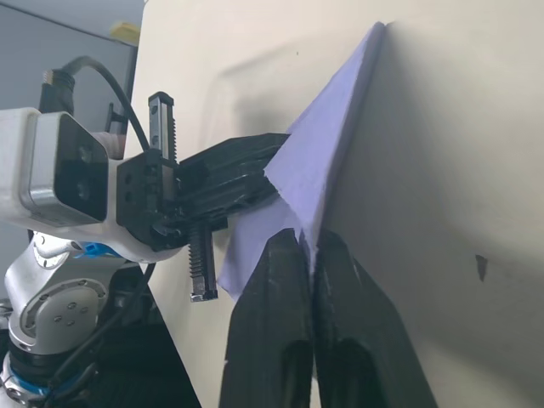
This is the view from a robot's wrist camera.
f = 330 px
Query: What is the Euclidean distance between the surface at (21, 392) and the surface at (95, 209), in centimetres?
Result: Approx. 21.8 cm
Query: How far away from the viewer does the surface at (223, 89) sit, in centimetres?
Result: Approx. 26.3 cm
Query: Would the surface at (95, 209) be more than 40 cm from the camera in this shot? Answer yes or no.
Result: No
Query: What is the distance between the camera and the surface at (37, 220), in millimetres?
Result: Approx. 137 mm
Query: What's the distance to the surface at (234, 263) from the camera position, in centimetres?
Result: Approx. 18.3 cm
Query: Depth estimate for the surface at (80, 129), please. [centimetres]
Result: Approx. 15.0 cm
